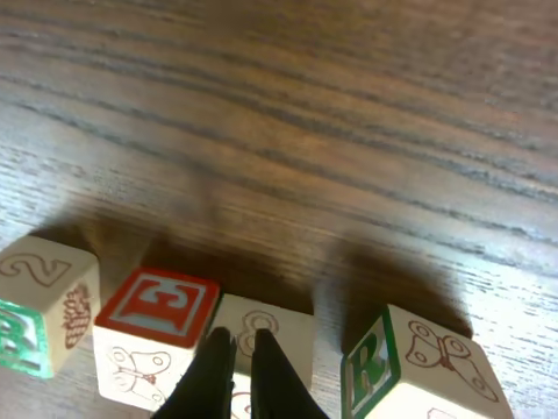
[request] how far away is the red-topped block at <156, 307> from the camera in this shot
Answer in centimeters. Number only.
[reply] 10.8
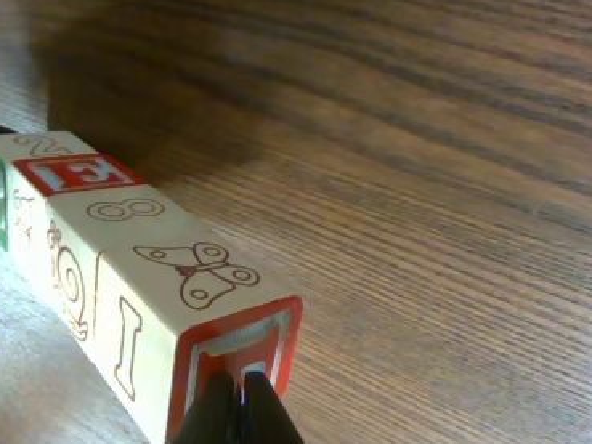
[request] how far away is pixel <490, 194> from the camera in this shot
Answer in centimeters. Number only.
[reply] 13.0
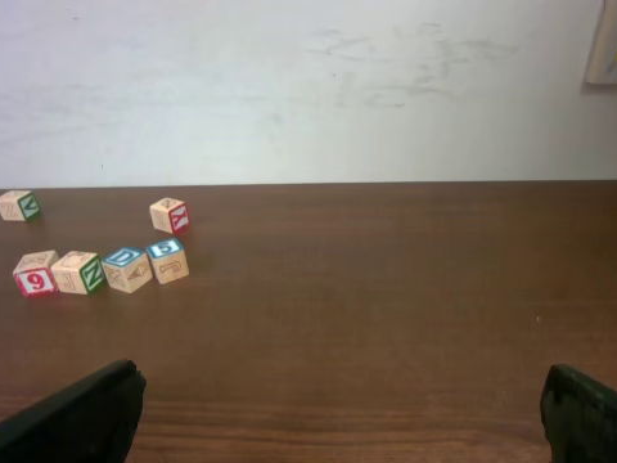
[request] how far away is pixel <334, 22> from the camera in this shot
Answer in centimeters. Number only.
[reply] 53.1
